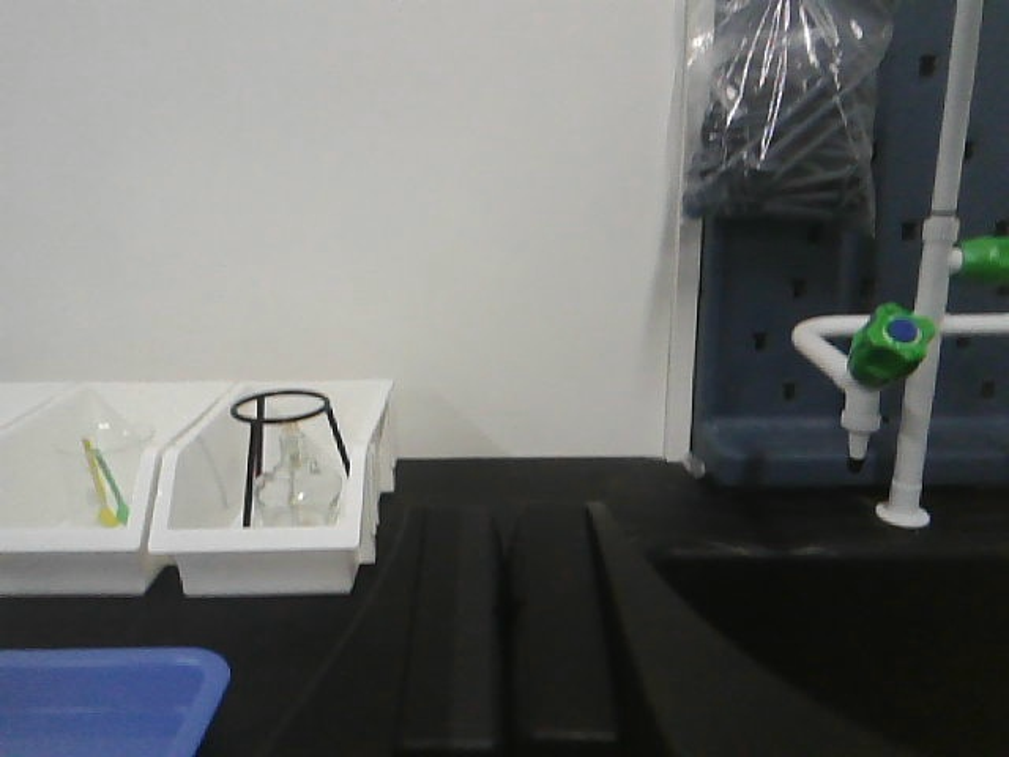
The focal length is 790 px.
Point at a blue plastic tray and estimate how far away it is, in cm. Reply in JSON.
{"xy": [82, 702], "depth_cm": 48.3}
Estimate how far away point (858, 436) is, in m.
0.535
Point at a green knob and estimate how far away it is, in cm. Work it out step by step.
Pixel: (891, 343)
Opposite edges: (858, 381), (915, 316)
Apparent span = sqrt((915 - 858)^2 + (381 - 316)^2) = 86 px
Physical span: about 5.3 cm
Distance = focal length * physical span / apparent span = 790 * 5.3 / 86 = 48.7 cm
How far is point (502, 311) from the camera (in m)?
0.820
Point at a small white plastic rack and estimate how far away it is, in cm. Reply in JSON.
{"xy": [177, 477], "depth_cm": 59.9}
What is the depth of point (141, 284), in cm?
81.6
